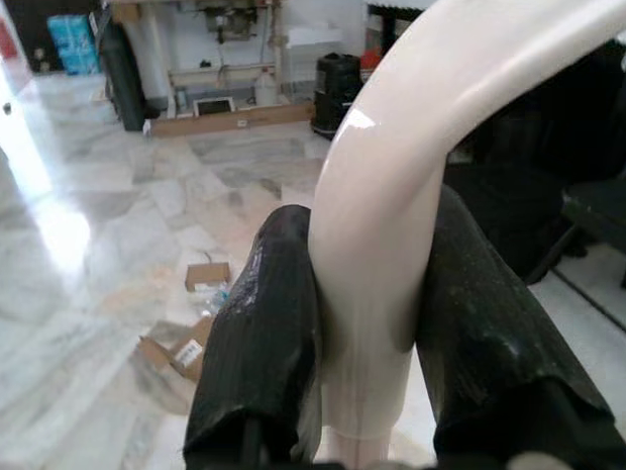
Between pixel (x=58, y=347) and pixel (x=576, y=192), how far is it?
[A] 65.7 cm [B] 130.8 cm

B

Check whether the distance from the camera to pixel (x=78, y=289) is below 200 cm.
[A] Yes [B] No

A

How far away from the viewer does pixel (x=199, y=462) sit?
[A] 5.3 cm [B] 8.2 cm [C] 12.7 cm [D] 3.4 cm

B

